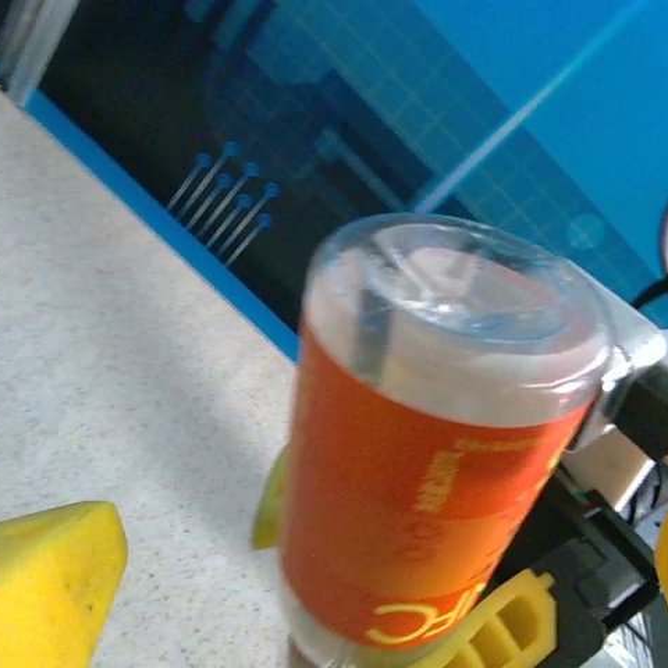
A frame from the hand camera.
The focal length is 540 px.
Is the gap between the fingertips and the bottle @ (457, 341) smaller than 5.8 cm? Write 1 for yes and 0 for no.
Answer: 1
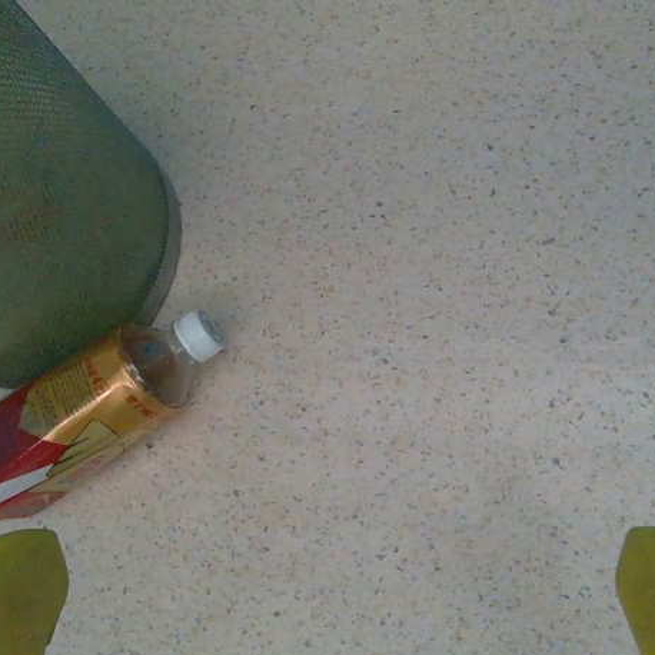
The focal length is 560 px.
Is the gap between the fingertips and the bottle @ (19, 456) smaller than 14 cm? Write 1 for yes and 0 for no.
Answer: 0
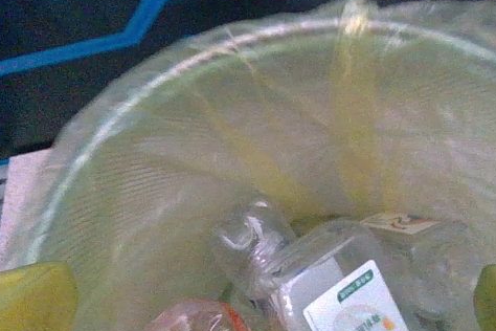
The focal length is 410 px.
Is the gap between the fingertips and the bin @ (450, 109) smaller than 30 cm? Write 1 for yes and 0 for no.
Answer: 1
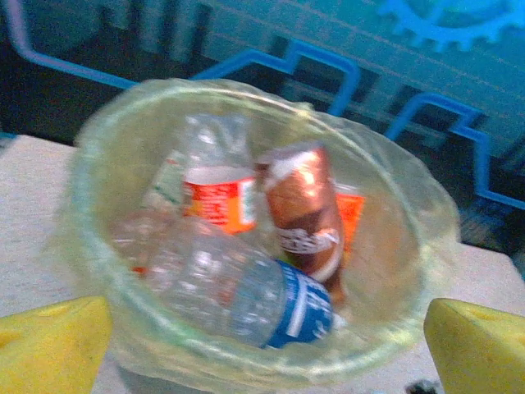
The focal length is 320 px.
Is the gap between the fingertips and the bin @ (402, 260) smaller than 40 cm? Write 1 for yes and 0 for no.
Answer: 1
